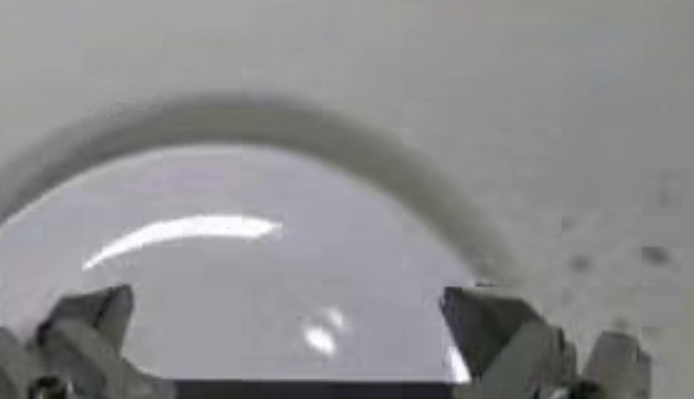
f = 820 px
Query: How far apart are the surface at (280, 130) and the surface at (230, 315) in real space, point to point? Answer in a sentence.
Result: The estimated distance from the surface at (230, 315) to the surface at (280, 130) is 9.6 centimetres.
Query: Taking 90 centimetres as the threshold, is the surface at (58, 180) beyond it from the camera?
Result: nope
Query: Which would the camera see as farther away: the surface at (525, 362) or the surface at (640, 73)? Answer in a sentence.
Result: When the surface at (525, 362) and the surface at (640, 73) are compared by camera distance, the farther is the surface at (640, 73).
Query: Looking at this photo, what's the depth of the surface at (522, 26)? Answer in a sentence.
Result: From the lens, the surface at (522, 26) is about 43.5 centimetres away.
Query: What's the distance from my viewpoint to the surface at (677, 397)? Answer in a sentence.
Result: The surface at (677, 397) lies at roughly 47.0 centimetres from the camera.
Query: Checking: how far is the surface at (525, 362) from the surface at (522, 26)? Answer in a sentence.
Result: The straight-line distance between the surface at (525, 362) and the surface at (522, 26) is 28.8 centimetres.
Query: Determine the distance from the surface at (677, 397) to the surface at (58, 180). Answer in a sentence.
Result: The Euclidean distance from the surface at (677, 397) to the surface at (58, 180) measures 34.5 centimetres.
